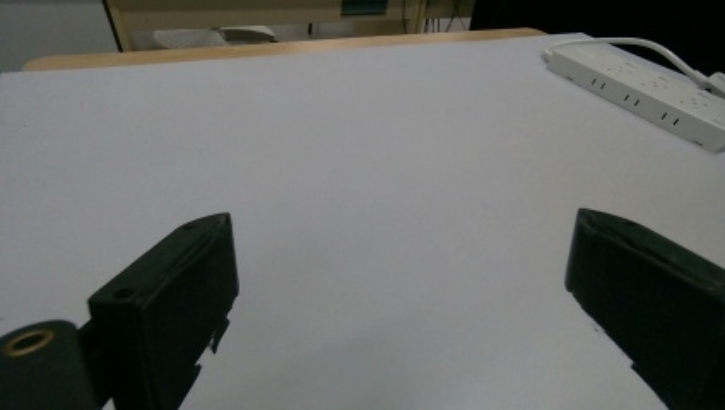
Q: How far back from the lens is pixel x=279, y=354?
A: ~168 mm
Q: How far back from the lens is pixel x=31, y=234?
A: ~204 mm
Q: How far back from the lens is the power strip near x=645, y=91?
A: ~406 mm
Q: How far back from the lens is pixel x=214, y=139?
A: ~291 mm
